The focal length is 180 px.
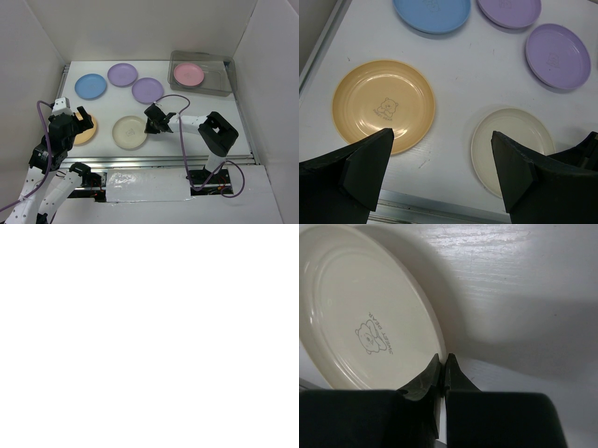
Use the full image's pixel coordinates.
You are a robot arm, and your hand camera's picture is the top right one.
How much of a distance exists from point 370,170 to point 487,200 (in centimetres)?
33.7

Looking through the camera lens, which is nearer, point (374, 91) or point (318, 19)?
point (374, 91)

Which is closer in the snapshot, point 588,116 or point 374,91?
point 374,91

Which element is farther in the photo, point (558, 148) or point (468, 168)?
point (558, 148)

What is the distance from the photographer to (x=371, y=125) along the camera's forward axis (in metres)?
0.366

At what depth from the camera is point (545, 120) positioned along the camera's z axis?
0.455 m

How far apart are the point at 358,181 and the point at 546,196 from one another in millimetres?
87

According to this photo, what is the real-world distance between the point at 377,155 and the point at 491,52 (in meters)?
0.429

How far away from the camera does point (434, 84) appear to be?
0.419 meters

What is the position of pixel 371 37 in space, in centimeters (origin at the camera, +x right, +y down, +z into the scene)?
(-17.6, -17.5, 41.7)

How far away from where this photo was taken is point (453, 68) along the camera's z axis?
0.439 meters

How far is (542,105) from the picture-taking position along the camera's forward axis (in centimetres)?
46.4

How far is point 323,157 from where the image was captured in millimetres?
86

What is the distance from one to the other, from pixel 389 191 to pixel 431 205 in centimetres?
8.6

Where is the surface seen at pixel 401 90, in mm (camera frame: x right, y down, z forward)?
(-101, -51, 395)

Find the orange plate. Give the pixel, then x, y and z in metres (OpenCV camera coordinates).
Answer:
(383, 105), at (-0.136, -0.018, 0.381)

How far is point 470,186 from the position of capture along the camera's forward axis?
38.2 centimetres

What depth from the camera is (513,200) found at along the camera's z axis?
0.100m
